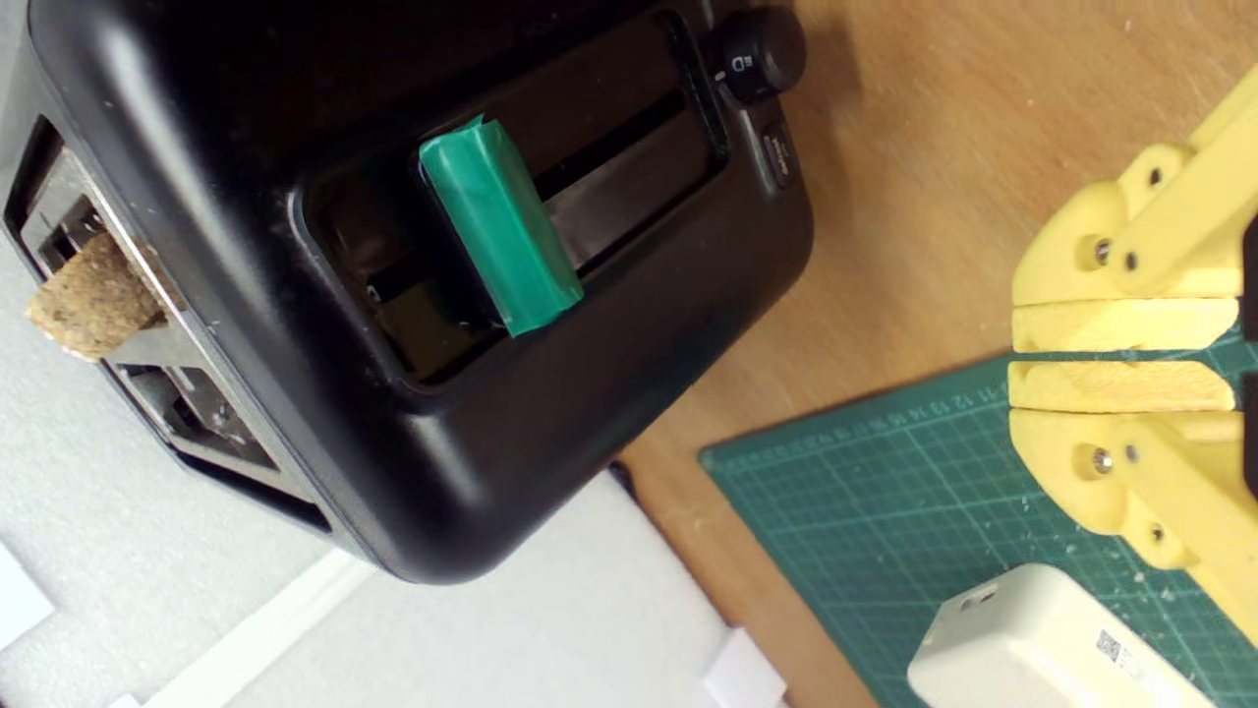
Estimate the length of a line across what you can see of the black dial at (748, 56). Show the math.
Physical size ≈ 4.3 cm
Opposite edges: (711, 72), (803, 35)
Size in the image = √((803 - 711)² + (72 - 35)²) = 99 px
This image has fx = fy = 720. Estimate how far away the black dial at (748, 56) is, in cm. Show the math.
Distance = focal length · physical size / size in the image = 720 · 4.3 / 99 = 31.3 cm
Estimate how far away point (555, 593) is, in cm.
65.2
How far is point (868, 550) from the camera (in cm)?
52.4
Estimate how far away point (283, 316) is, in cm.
20.2
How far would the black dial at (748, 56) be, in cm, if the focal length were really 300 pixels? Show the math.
Distance = focal length · physical size / size in the image = 300 · 4.3 / 99 = 13.0 cm
